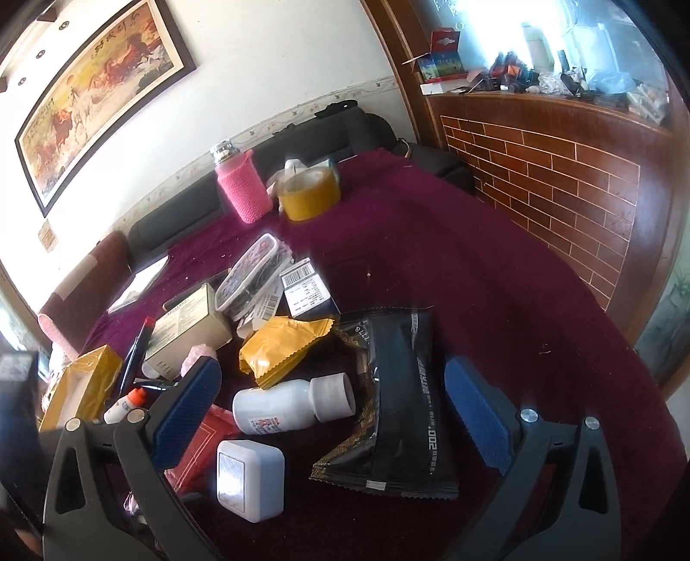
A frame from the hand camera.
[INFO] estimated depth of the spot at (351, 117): 1.286 metres.
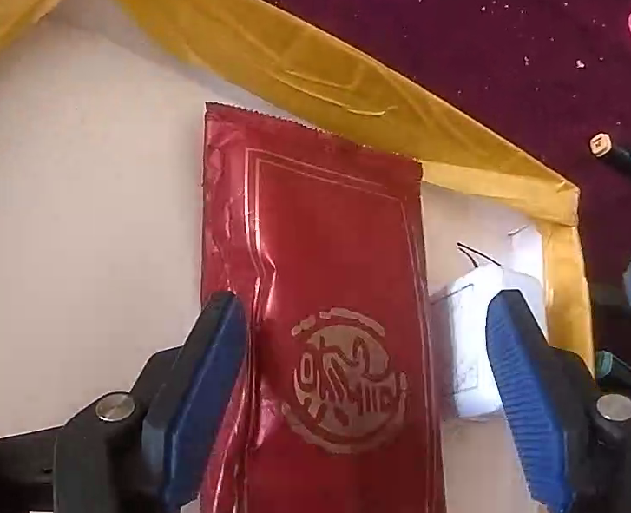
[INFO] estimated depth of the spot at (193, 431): 0.084 metres.
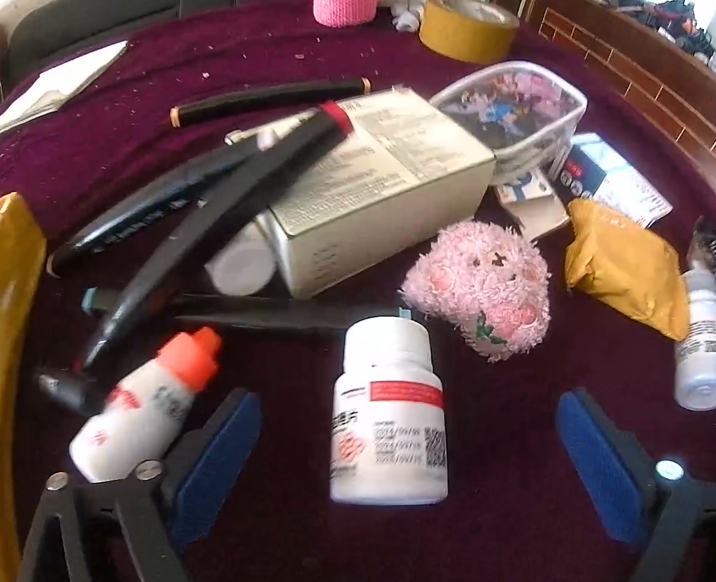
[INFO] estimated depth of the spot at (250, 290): 0.146 metres.
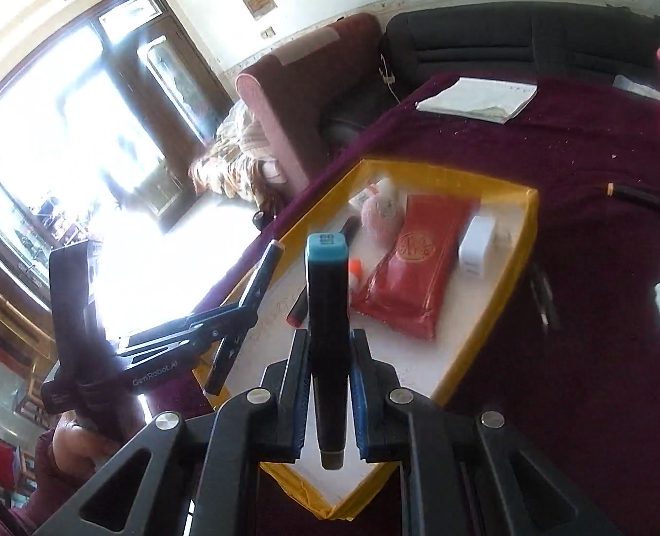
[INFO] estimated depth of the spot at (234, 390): 0.269 metres.
